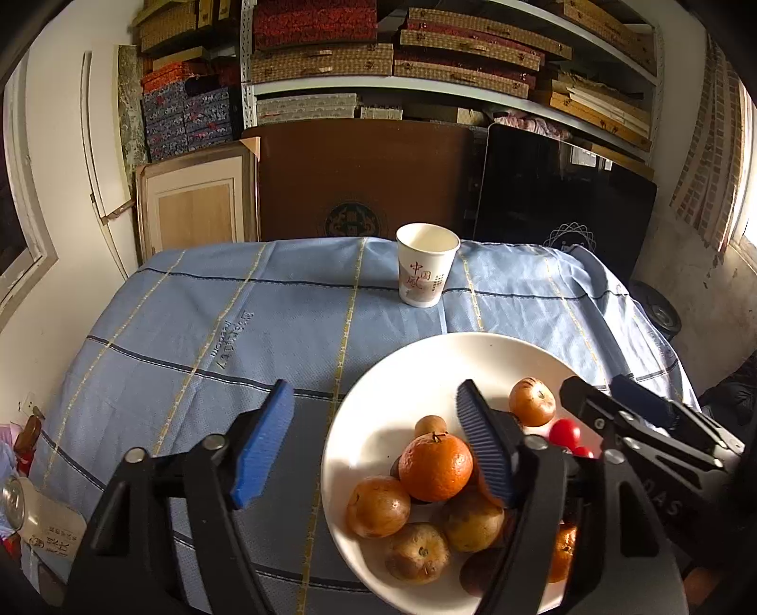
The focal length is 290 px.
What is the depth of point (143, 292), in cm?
35.0
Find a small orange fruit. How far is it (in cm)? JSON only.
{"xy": [437, 462], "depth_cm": 14.7}
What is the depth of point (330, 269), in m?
0.405
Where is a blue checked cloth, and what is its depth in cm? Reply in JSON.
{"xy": [201, 331], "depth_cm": 30.5}
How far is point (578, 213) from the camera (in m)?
0.956
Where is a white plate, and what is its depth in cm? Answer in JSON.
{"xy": [416, 381], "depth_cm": 25.1}
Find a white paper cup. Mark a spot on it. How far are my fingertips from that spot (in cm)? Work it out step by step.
Where the fingertips would meet: pixel (373, 388), depth: about 13.1 cm
White paper cup: pixel (424, 272), depth: about 31.6 cm
Forward = object depth - fingertip depth = 31.6 - 13.1 = 18.5 cm
Right of the fingertips: about 5.6 cm
Down from the fingertips: about -7.9 cm
Total distance = sqrt(forward^2 + right^2 + down^2) = sqrt(18.5^2 + 5.6^2 + (-7.9)^2) = 20.9 cm
